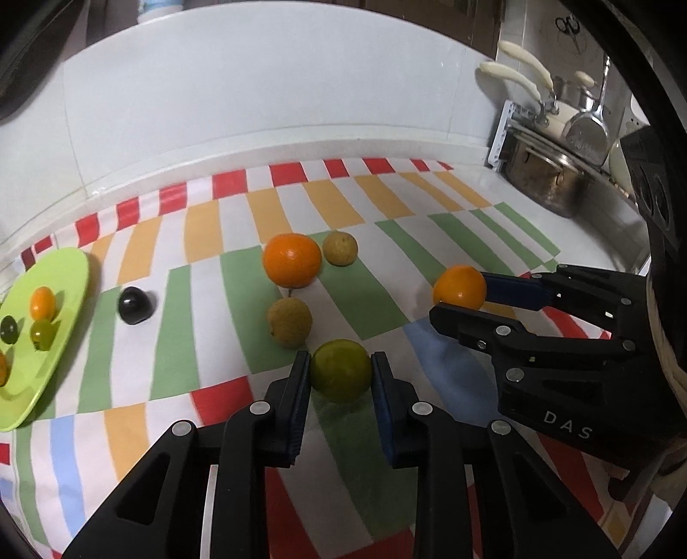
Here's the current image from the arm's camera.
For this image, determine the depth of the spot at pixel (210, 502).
Somewhere near 85 mm.
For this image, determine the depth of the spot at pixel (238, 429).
Somewhere near 66 mm.
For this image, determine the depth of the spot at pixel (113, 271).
Somewhere near 185 mm.
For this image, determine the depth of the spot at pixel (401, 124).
Somewhere near 354 mm.
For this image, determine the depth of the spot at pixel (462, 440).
Somewhere near 65 mm.
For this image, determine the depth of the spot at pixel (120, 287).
Somewhere near 172 mm.
